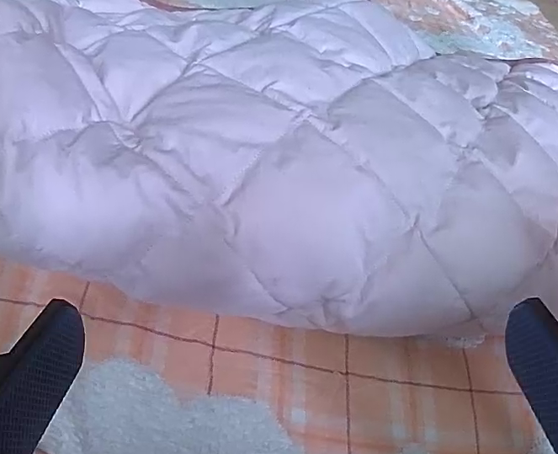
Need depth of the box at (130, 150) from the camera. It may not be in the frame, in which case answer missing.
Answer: missing
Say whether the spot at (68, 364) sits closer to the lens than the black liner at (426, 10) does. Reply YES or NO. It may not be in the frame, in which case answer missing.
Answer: missing
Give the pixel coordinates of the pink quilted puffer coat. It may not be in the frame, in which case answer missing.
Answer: (292, 148)
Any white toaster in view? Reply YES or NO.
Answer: NO
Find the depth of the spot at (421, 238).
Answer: Roughly 23.4 centimetres
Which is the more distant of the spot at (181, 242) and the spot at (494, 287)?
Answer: The spot at (494, 287)
